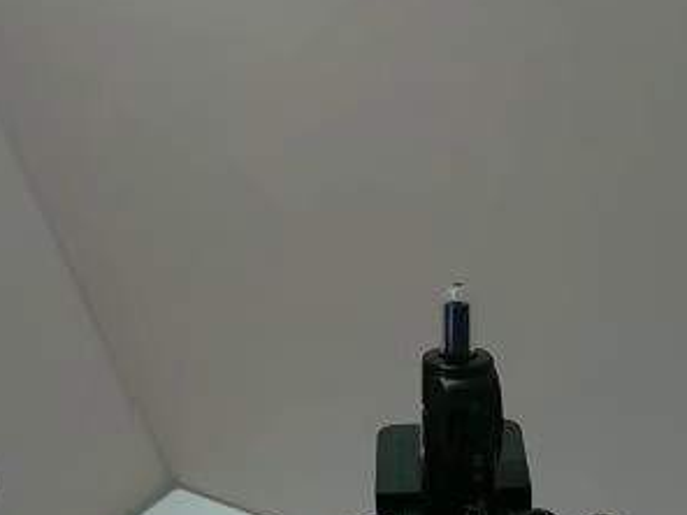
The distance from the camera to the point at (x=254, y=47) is 52.0cm.
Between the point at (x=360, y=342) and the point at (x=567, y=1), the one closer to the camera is the point at (x=567, y=1).
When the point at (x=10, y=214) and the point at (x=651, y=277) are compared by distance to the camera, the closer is the point at (x=651, y=277).
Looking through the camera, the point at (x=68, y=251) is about 84.2cm away.
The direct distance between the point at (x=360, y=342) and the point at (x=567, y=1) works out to 28.0cm.
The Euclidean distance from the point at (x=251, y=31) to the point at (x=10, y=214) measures 38.9cm.
